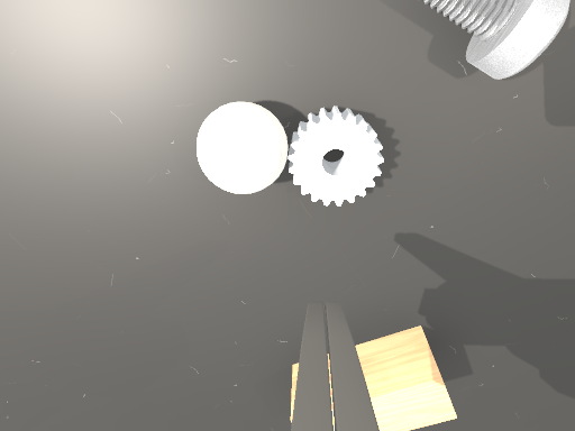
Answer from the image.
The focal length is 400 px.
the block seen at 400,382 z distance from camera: 22 cm
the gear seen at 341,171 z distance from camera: 19 cm
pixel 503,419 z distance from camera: 28 cm
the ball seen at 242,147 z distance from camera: 17 cm
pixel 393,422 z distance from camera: 23 cm
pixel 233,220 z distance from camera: 23 cm
